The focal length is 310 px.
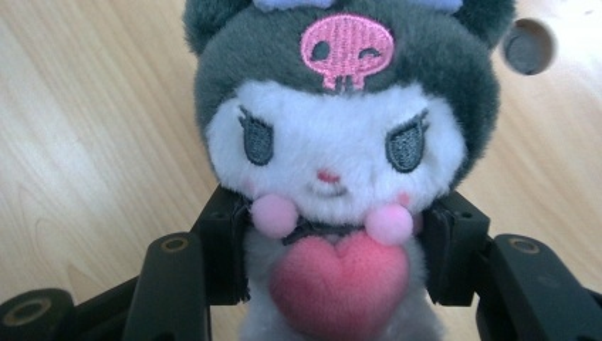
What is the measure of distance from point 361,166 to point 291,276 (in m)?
0.029

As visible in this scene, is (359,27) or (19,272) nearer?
(359,27)

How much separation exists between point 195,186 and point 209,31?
0.610ft

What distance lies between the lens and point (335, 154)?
0.066 metres

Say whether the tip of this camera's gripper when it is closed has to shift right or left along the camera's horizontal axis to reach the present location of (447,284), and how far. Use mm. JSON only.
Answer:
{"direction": "right", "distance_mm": 27}

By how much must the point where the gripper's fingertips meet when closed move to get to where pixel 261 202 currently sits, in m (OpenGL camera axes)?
(-0.018, -0.001, 0.040)

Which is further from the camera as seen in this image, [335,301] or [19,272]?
[19,272]

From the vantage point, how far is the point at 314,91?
0.065 metres

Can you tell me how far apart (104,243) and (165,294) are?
0.228m

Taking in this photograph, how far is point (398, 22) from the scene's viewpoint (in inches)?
2.40

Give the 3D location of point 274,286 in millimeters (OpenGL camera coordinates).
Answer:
(-6, -27, -73)

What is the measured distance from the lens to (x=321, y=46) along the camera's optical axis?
0.207ft

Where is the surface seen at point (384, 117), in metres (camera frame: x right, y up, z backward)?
(0.017, 0.011, -0.065)

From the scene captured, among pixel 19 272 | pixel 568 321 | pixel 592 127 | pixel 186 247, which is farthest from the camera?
pixel 592 127

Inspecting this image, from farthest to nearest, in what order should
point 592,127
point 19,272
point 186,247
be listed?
point 592,127
point 19,272
point 186,247

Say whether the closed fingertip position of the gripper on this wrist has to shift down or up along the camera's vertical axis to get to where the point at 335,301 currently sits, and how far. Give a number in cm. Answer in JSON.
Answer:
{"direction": "down", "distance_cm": 2.2}

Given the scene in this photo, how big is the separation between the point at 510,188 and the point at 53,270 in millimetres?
373

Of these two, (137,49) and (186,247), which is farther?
(137,49)

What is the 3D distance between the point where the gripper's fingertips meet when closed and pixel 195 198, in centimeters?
15.9

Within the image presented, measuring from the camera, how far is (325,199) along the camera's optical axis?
0.070 m

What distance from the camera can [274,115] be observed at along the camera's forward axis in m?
0.066

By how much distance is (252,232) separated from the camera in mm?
79

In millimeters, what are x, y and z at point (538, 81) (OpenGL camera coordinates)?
(205, 76, -264)

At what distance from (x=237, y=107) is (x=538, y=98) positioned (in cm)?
29.7

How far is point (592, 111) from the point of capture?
266 mm

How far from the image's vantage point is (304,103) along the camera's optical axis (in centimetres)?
6.5
